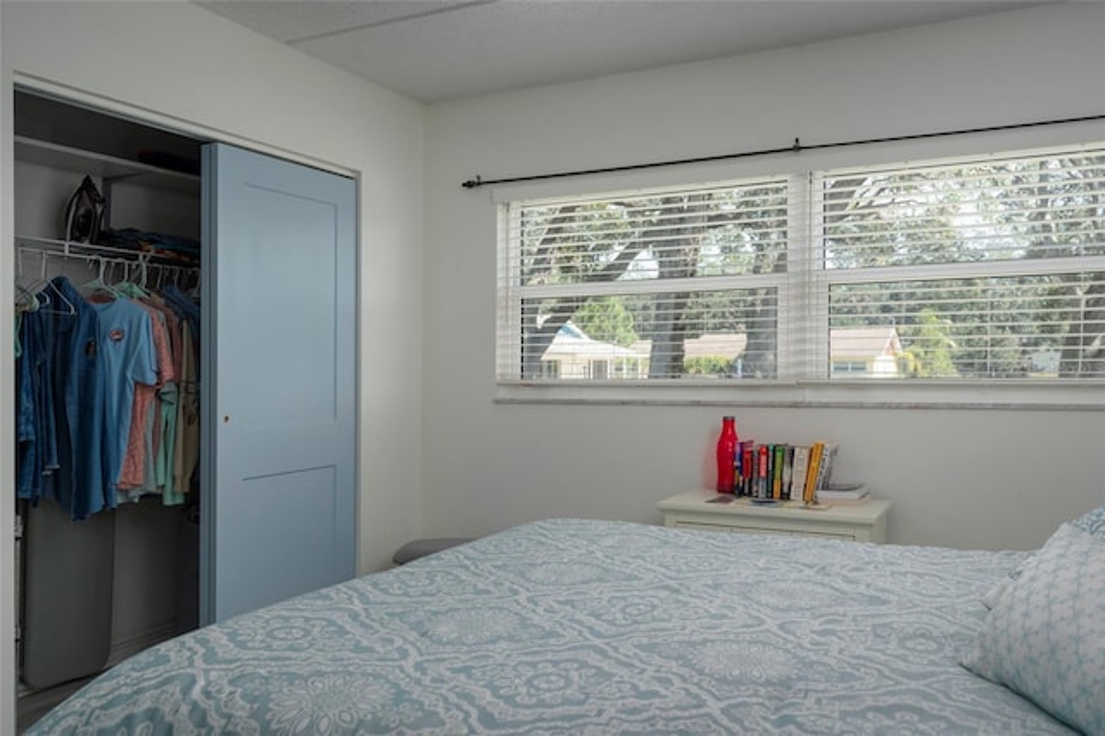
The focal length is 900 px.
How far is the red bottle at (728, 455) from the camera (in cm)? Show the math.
Edges: (728, 415), (723, 494)
True span: about 30.8 cm
Span in pixels = sqrt((728 - 723)^2 + (494 - 415)^2) = 79 px
Distance from the camera = focal length * true span / span in pixels = 900 * 30.8 / 79 = 350.9 cm
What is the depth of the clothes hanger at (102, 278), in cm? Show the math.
Edges: (101, 256), (101, 300)
True span: about 16.9 cm
Span in pixels = 300 - 256 = 44 px
Distance from the camera = focal length * true span / span in pixels = 900 * 16.9 / 44 = 345.7 cm
